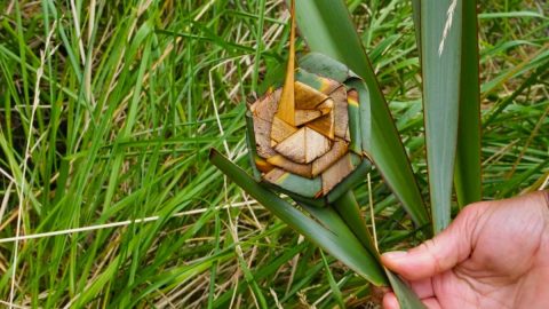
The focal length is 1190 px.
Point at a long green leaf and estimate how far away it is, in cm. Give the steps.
Pixel: (308, 226)
Opposite edges: (209, 155), (386, 278)
Apparent span = sqrt((386 - 209)^2 + (278 - 155)^2) = 216 px
True span ≈ 14.5 cm
Depth = focal length * true span / apparent span = 1190 * 14.5 / 216 = 79.9 cm
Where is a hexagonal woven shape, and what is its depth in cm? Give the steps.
Pixel: (312, 133)
Opposite edges: (289, 193), (340, 63)
Apparent span = sqrt((340 - 289)^2 + (193 - 63)^2) = 140 px
True span ≈ 9.2 cm
Depth = focal length * true span / apparent span = 1190 * 9.2 / 140 = 78.2 cm
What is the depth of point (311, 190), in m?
0.788
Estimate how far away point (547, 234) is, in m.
0.975
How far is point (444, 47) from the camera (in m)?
0.889
